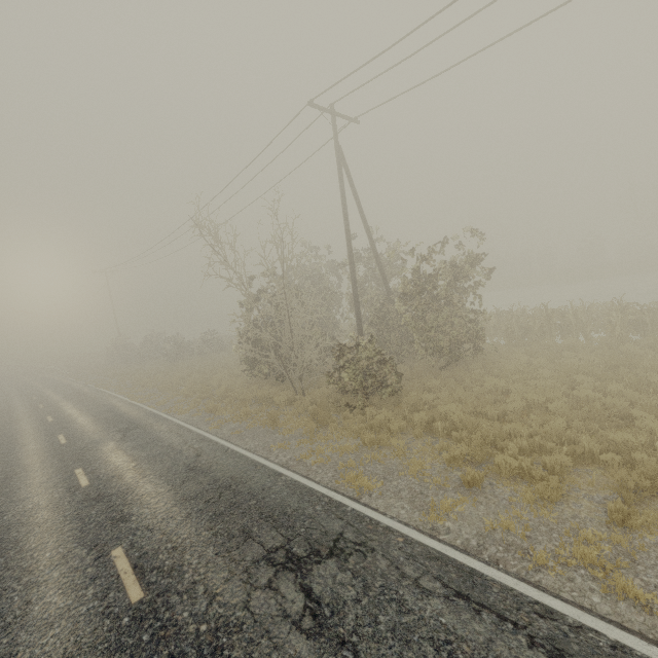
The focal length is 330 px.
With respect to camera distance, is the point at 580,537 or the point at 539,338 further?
the point at 539,338

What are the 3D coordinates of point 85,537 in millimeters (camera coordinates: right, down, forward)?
(-5214, 4464, 7055)

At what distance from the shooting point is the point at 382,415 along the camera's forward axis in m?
9.99

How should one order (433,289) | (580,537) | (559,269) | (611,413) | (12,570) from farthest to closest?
(559,269), (433,289), (611,413), (12,570), (580,537)

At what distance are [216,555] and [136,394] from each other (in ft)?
64.2

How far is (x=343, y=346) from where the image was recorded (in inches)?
455

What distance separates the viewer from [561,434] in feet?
25.7

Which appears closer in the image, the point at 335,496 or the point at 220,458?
the point at 335,496

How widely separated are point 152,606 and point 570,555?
633 cm

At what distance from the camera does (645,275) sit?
34375 mm

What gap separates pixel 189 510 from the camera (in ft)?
24.1

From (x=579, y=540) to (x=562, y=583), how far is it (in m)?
0.85

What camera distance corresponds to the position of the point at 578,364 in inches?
477

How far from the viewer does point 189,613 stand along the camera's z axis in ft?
15.7

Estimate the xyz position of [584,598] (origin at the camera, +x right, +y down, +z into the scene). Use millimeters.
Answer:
(3270, 3454, 4211)

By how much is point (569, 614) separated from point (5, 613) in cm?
849

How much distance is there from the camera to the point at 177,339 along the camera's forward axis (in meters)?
33.8

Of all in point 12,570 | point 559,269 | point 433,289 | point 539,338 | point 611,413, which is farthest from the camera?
point 559,269

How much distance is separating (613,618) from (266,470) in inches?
271

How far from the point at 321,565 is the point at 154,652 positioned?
2.40m

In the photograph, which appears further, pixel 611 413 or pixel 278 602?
pixel 611 413
